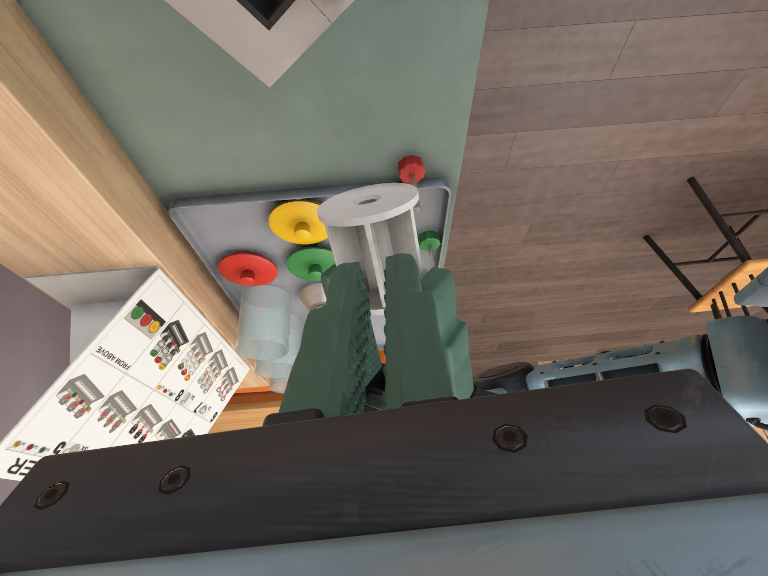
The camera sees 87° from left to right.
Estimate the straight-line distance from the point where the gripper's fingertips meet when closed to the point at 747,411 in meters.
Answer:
0.422

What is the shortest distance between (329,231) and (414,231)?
0.036m

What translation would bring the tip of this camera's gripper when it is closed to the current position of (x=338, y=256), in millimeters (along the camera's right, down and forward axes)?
(-18, -11, 27)

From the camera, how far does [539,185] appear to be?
1723mm

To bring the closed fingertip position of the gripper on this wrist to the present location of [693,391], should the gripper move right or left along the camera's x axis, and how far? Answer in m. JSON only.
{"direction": "right", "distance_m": 0.046}

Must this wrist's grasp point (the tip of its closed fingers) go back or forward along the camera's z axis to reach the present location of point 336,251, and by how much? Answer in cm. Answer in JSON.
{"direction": "forward", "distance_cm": 2.6}

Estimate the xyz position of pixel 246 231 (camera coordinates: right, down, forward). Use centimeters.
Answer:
(-22.6, -9.3, 66.9)

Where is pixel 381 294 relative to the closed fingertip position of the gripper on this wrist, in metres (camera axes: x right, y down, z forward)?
(0.001, 0.005, 0.024)

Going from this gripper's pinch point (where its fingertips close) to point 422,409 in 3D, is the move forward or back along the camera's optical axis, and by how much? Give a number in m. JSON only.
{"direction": "back", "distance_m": 0.088}

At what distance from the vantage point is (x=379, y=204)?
169 mm

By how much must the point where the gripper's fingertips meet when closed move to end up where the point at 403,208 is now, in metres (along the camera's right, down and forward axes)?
(0.010, -0.029, 0.010)

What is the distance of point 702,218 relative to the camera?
6.603 ft

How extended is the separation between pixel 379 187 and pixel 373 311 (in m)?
0.059

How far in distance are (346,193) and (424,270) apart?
0.053 meters

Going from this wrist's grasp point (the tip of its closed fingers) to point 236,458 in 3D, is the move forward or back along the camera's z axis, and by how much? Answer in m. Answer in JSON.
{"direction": "back", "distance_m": 0.089}

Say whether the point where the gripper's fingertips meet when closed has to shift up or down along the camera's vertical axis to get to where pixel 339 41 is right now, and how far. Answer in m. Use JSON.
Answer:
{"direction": "up", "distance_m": 0.258}

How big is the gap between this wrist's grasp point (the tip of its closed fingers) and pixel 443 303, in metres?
0.039

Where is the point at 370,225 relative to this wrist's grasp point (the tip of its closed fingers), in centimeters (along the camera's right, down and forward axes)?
(-0.3, -2.3, 1.1)

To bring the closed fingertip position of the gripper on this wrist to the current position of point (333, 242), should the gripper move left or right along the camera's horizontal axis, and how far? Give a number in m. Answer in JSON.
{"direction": "left", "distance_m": 0.020}

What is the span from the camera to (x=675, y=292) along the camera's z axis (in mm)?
2685
